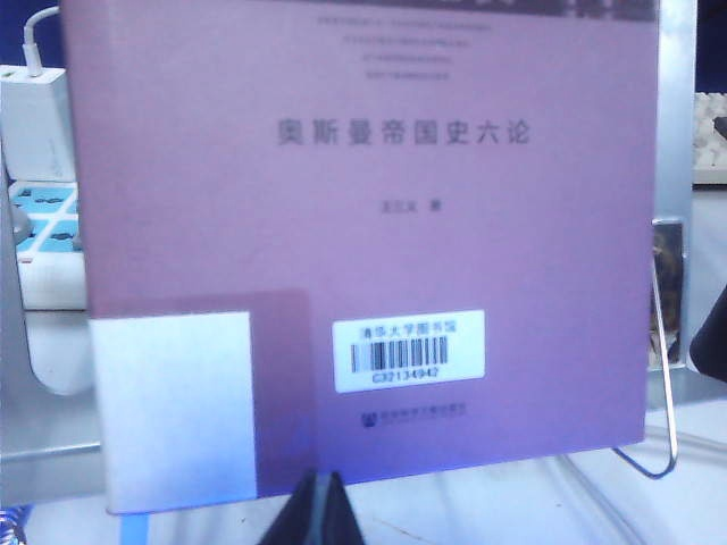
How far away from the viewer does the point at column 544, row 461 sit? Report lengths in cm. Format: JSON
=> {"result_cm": 25}
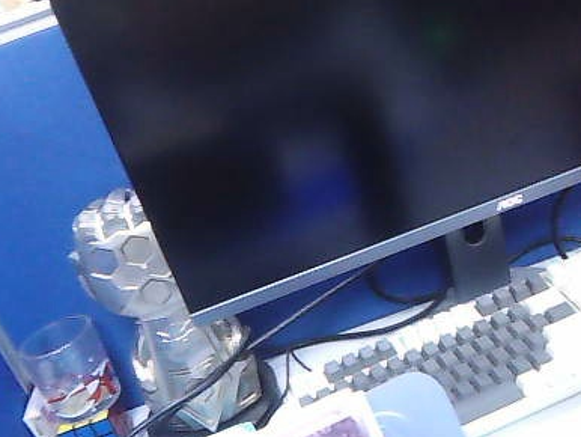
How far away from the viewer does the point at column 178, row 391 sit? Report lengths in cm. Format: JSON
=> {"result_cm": 68}
